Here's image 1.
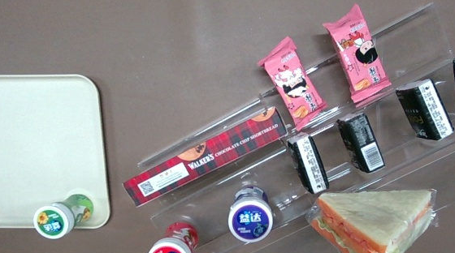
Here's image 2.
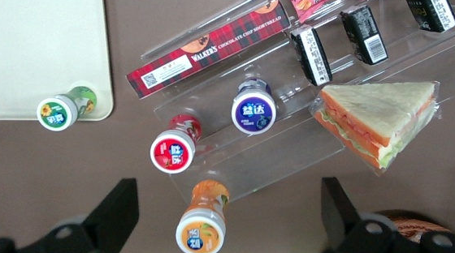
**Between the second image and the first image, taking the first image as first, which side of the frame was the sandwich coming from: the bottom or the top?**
the bottom

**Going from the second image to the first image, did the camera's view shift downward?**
no

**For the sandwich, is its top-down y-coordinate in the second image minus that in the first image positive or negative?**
negative

